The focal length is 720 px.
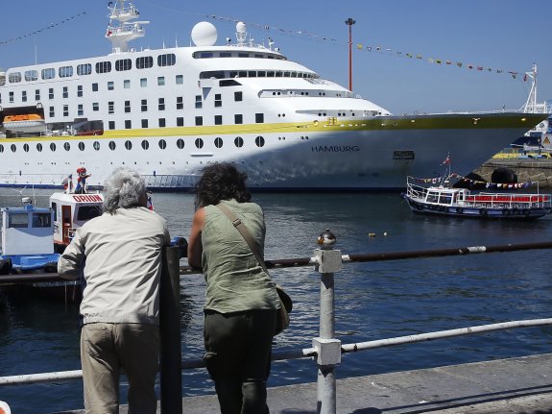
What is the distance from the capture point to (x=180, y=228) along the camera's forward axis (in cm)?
2925

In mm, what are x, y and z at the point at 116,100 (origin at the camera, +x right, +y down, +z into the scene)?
(-10865, -7276, 48703)

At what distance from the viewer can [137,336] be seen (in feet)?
10.2

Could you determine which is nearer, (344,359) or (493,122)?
(344,359)

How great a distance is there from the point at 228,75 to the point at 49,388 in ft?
121

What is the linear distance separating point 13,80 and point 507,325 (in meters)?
56.3

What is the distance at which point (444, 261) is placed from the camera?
22.1 metres

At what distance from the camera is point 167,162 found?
46518 millimetres

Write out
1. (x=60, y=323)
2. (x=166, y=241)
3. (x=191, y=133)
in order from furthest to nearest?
(x=191, y=133) > (x=60, y=323) > (x=166, y=241)

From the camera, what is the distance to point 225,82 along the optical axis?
147 feet

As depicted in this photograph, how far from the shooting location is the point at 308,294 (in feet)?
56.3

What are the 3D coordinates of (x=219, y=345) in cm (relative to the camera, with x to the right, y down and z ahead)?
(-27, 65, 339)

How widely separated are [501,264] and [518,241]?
4.87m

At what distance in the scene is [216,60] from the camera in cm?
4527

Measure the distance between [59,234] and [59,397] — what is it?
8540 millimetres

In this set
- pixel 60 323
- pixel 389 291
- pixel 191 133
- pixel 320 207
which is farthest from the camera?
pixel 191 133

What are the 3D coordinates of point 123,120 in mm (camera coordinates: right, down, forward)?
(-10341, -5863, 48406)

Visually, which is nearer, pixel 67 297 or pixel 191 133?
pixel 67 297

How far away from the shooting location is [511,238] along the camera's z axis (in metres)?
28.1

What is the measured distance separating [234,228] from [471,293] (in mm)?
15179

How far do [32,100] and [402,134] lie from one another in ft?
94.8

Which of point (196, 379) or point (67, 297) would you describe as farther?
point (67, 297)

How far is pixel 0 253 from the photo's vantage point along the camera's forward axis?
17426 millimetres
